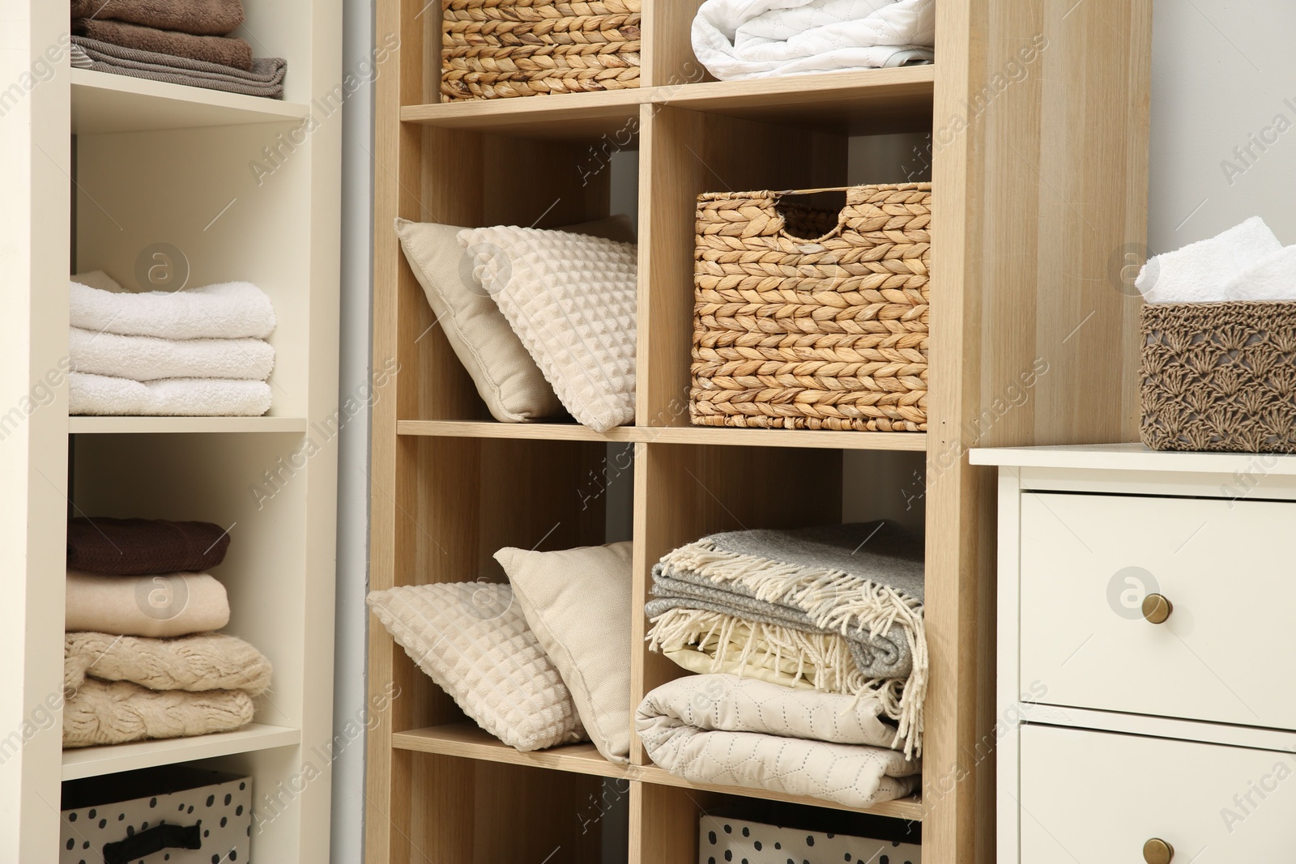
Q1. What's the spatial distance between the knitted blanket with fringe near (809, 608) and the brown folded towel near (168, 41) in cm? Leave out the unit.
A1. 96

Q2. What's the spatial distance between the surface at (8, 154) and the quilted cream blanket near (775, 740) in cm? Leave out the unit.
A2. 102

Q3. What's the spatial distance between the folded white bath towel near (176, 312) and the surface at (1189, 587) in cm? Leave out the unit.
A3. 115

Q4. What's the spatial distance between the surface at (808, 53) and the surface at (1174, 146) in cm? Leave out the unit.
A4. 53

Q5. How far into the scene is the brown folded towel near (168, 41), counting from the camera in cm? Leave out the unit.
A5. 232

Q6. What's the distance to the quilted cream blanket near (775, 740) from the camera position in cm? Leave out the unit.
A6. 216

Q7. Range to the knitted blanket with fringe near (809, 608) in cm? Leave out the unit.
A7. 213

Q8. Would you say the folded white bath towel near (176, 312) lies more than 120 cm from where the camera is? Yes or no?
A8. Yes

